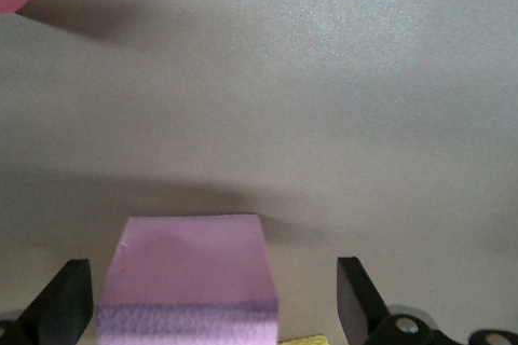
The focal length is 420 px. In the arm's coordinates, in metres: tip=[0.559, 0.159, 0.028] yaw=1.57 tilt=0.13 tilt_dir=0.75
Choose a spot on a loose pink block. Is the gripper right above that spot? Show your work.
Loose pink block: pixel (191, 285)
Spot straight below the gripper: (214, 264)
Gap right in the picture ≈ -0.009 m
Gap up in the picture ≈ 0.005 m (as if seen from straight overhead; perspective puts the point's pixel below the landing spot)
Picture right, in the arm's axes = (cos(yaw), sin(yaw)) = (cos(1.57), sin(1.57)) = (0.001, 1.000)
Picture up, in the arm's axes = (-sin(yaw), cos(yaw)) = (-1.000, 0.001)
Move = gap right × picture right + gap up × picture up = -0.009 × (0.001, 1.000) + 0.005 × (-1.000, 0.001) = (-0.005, -0.009) m
Goal = tip + move = (0.559, 0.159) + (-0.005, -0.009) = (0.554, 0.150) m
Distance to move = √((-0.005)² + (-0.009)²) = 0.010 m
Lined up (within 0.02 m)? 0.010 < 0.02, so yes
